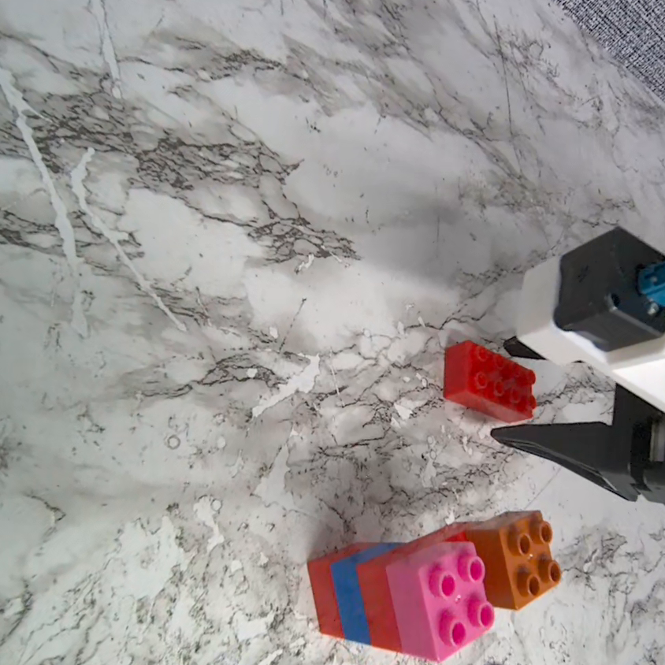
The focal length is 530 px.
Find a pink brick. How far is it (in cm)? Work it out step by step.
Location: (443, 610)
Opposite edges: (394, 612), (484, 592)
Size in pixels = √((484 - 394)² + (612 - 592)²) = 92 px
Physical size ≈ 3.5 cm
Depth = focal length × physical size / size in pixels = 530 × 3.5 / 92 = 20.2 cm
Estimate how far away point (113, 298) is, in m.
0.21
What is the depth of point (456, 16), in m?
0.39
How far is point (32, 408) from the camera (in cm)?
18.5
